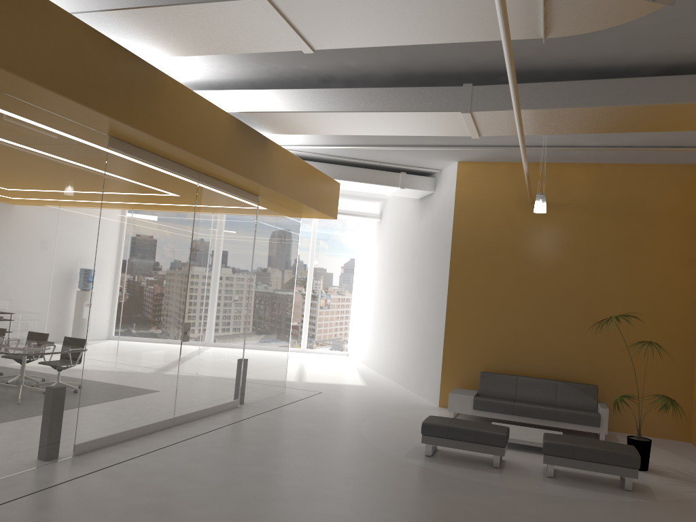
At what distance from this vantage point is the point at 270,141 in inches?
340

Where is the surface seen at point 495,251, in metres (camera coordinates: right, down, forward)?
(2.64, -0.18, 10.80)

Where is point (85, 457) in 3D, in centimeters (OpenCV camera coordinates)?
(-264, 198, 606)

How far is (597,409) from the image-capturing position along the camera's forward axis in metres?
9.60

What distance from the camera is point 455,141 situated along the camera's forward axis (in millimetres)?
9813

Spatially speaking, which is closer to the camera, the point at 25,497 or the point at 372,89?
the point at 25,497

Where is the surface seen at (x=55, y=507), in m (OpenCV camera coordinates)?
(-2.29, 1.93, 4.72)

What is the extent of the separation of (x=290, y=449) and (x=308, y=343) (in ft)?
37.8

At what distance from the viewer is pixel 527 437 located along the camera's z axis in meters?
8.20

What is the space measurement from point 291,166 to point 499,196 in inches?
154

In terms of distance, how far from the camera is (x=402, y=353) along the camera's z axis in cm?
1331

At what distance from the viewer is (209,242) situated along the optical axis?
26.9 feet

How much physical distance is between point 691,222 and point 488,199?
10.8 ft

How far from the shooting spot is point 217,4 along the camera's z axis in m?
4.89

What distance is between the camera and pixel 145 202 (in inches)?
271

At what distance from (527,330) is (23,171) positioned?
8196mm

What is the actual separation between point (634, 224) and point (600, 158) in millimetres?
1248

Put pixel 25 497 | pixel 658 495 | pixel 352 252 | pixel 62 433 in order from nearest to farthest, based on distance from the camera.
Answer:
pixel 25 497 < pixel 62 433 < pixel 658 495 < pixel 352 252

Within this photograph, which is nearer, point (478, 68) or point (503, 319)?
point (478, 68)

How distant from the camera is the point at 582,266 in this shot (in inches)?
406

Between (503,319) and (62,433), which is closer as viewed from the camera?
(62,433)

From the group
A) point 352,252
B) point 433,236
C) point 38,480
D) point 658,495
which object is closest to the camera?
point 38,480

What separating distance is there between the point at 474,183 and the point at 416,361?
12.5 feet
